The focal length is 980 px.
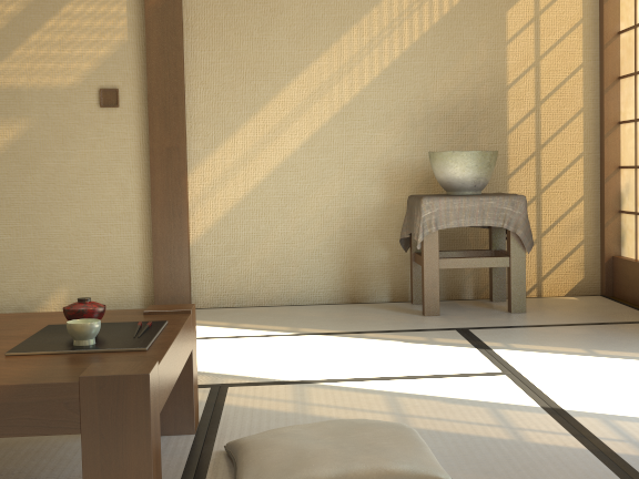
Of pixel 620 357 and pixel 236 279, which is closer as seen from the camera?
pixel 620 357

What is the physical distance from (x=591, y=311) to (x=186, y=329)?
2833 millimetres

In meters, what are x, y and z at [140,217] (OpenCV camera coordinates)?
(-0.97, -0.12, 5.43)

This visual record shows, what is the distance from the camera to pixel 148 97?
209 inches

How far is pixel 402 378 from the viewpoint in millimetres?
3419

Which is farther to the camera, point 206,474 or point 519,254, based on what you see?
point 519,254

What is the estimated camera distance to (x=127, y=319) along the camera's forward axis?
267 cm

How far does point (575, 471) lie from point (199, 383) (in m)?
1.54

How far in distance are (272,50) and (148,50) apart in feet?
2.16

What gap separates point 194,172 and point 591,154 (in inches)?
87.6

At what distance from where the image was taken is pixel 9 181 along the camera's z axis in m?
5.39

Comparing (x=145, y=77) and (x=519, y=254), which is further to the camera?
(x=145, y=77)

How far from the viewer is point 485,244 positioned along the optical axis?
5.50m

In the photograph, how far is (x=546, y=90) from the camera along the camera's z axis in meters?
5.45

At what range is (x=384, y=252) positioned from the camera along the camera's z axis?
5484mm

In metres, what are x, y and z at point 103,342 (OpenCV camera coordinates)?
(-0.49, 0.23, 2.28)

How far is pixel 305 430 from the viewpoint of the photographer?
8.10 ft

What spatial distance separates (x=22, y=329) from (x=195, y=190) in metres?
2.92

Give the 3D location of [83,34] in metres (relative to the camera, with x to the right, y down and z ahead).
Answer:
(-1.25, -1.09, 5.35)

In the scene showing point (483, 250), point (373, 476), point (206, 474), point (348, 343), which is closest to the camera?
point (373, 476)

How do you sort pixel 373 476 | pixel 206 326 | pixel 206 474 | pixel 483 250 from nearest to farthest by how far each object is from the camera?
pixel 373 476 → pixel 206 474 → pixel 206 326 → pixel 483 250

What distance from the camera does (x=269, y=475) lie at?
86.2 inches

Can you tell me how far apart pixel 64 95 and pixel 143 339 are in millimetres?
3366
